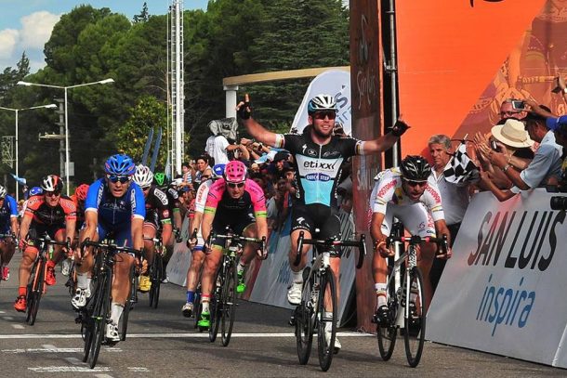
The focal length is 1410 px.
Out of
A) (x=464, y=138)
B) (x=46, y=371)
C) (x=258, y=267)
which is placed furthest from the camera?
(x=258, y=267)

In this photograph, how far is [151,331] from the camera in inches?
606

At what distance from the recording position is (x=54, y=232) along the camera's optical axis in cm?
1878

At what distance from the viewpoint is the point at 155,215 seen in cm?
1939

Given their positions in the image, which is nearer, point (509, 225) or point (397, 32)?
point (509, 225)

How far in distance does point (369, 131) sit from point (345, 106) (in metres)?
8.39

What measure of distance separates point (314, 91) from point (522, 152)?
9.87 m

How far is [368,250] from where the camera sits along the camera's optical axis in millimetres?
15109

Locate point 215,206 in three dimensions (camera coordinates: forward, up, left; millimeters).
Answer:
(14688, -184, 711)

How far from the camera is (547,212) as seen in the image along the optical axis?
12.1 m

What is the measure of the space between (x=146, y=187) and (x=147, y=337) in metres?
4.30

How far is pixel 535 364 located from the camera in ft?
37.2

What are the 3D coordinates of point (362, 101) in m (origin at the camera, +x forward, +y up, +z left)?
(15.46, 0.96, -0.86)

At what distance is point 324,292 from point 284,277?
25.7 feet

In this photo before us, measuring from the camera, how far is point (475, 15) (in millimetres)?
15742

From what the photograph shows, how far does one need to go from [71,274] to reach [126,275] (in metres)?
5.53

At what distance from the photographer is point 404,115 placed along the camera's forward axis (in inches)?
599

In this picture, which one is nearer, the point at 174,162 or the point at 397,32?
the point at 397,32

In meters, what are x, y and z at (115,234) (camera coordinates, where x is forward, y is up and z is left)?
(13.34, -0.43, 1.59)

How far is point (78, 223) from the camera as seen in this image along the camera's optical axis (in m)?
19.5

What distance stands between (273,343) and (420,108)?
10.7 feet

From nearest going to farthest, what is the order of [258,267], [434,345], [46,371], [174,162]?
[46,371]
[434,345]
[258,267]
[174,162]

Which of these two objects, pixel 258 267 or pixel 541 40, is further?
pixel 258 267
